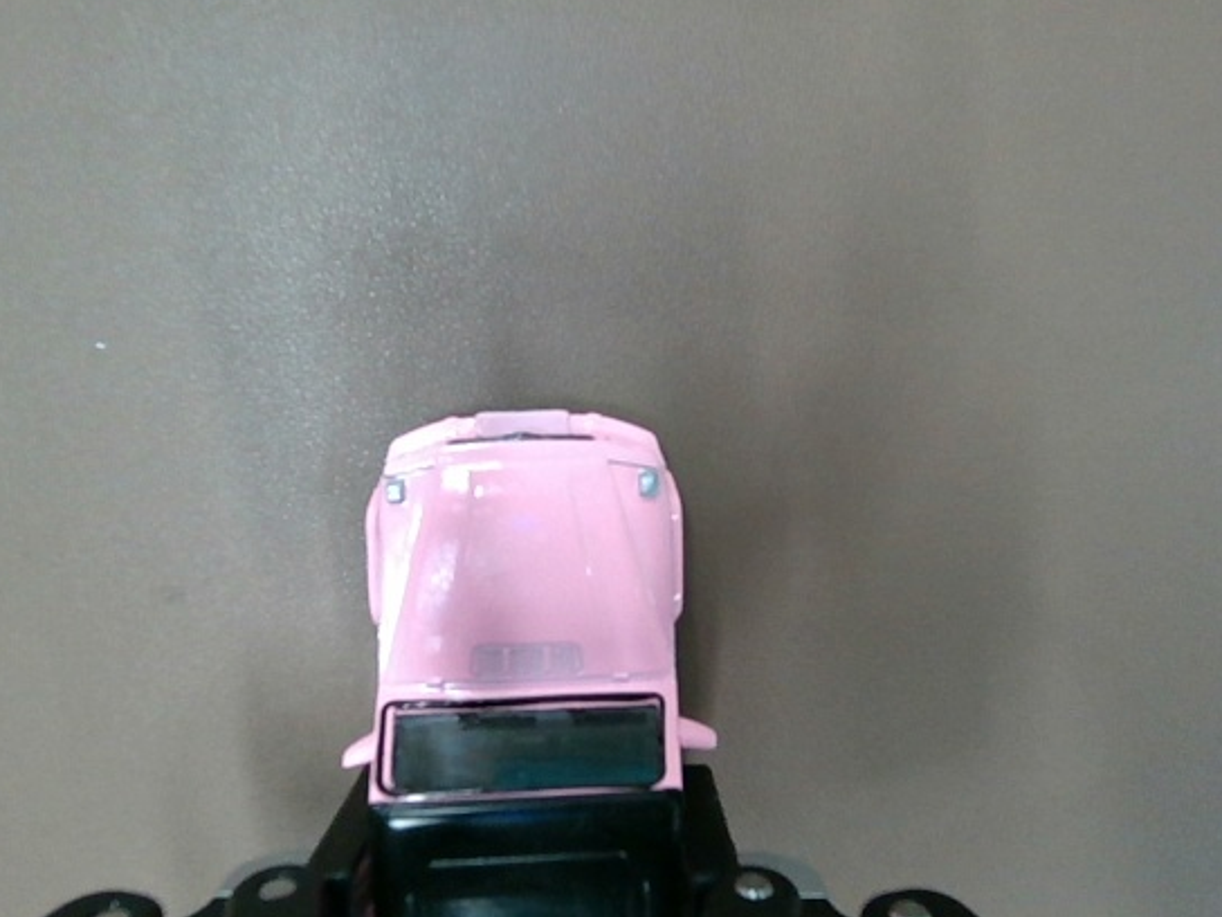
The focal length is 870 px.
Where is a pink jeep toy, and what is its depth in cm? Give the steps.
Location: (526, 533)
Edges: (510, 411), (531, 792)
Size in pixels = √((531 − 510)² + (792 − 411)²) = 382 px
Actual size ≈ 5.5 cm
Distance = focal length × actual size ÷ size in pixels = 870 × 5.5 ÷ 382 = 12.5 cm
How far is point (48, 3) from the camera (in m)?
0.149
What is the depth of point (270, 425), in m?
0.159
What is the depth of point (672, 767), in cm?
11.9
